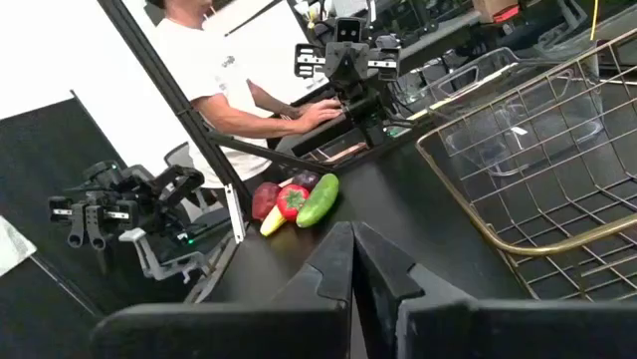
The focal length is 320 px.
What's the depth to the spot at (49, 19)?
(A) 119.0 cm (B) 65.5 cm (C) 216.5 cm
(C) 216.5 cm
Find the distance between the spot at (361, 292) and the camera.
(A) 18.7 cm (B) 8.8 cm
(B) 8.8 cm
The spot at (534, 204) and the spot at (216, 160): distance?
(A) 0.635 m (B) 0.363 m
(A) 0.635 m
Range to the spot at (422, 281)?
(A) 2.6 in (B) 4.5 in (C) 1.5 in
(A) 2.6 in
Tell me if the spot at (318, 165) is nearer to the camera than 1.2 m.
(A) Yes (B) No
(A) Yes
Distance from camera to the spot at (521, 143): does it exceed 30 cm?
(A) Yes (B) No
(A) Yes
